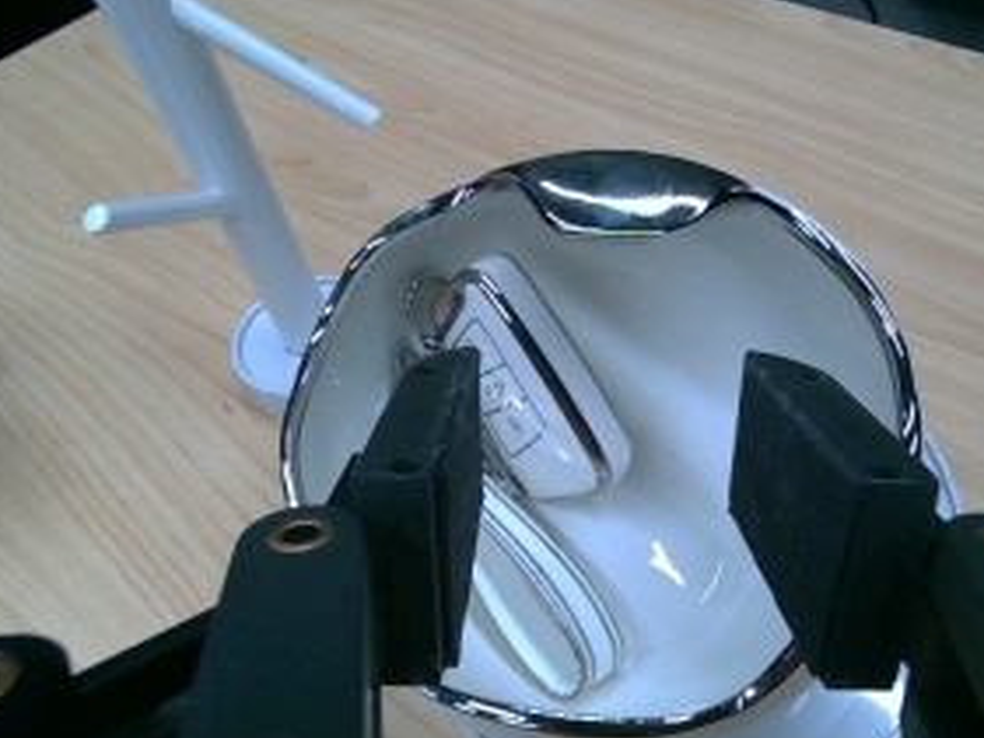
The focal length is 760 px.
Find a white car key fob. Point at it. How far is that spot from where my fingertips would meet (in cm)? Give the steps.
Where the fingertips would meet: at (608, 432), depth ≈ 11.2 cm
White car key fob: at (558, 445), depth ≈ 19.5 cm
Forward = object depth − fingertip depth = 19.5 − 11.2 = 8.3 cm
Right of the fingertips ≈ -0.6 cm
Down from the fingertips ≈ 0.8 cm
Distance = √(forward² + right² + down²) = √(8.3² + (-0.6)² + 0.8²) = 8.4 cm
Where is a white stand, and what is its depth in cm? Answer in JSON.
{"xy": [166, 22], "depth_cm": 18.2}
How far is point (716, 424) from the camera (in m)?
0.218
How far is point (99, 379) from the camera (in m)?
0.297
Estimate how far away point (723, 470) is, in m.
0.216
